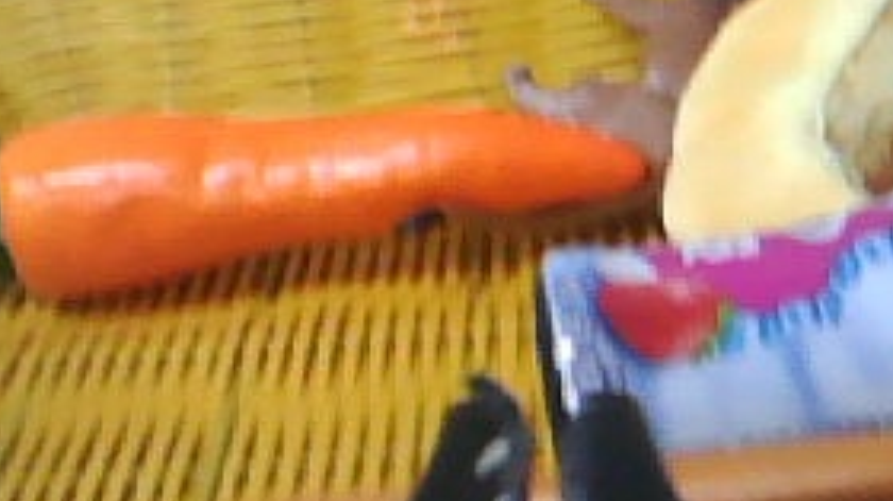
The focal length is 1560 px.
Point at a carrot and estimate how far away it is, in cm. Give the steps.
Position in the image: (116, 202)
Edges: (2, 222), (554, 118)
Apparent span = √((554 - 2)² + (222 - 118)²) = 562 px
Real span ≈ 12.1 cm
Distance from the camera = focal length × real span / apparent span = 1560 × 12.1 / 562 = 33.6 cm
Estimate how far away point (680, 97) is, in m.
0.343
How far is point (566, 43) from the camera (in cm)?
40.8
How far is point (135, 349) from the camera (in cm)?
32.6
